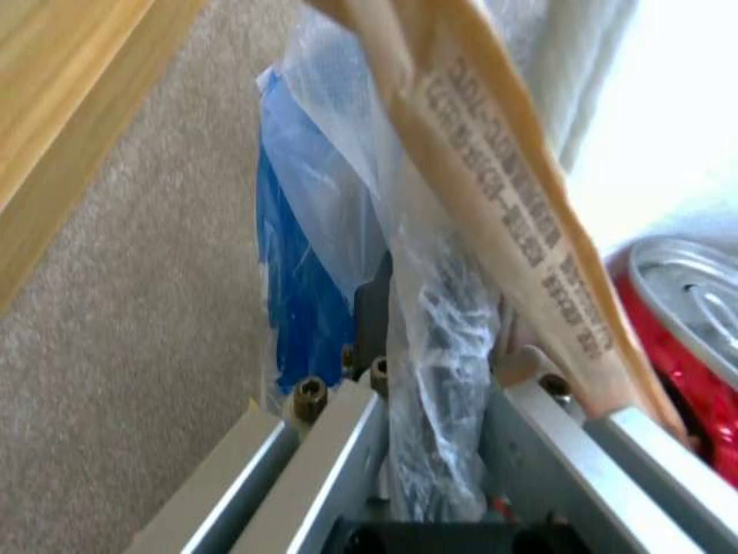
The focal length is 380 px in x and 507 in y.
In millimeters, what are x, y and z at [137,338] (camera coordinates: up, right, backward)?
(-44, -232, -376)

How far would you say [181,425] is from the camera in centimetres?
37.6

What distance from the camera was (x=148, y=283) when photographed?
0.39 m

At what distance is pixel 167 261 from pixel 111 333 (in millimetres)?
75

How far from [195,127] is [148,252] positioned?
131 mm

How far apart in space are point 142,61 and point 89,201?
12.3 cm

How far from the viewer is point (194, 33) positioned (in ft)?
1.56

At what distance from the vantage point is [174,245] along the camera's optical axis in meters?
0.41

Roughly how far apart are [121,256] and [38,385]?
11.1 cm

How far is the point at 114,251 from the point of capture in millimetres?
383

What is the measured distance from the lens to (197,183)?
17.19 inches

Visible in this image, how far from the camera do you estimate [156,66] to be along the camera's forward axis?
1.395 ft

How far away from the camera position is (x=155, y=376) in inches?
14.77

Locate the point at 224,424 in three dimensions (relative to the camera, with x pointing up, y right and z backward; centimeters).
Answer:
(-11.5, -15.2, -39.9)

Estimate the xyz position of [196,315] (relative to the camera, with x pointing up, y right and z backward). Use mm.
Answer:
(-28, -186, -407)

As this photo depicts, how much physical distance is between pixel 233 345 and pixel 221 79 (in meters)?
0.26

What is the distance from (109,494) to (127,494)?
0.01m

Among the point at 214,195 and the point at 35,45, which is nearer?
the point at 35,45

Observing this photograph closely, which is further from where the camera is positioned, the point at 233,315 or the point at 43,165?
the point at 233,315

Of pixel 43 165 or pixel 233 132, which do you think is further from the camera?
pixel 233 132

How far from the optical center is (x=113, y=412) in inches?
13.92
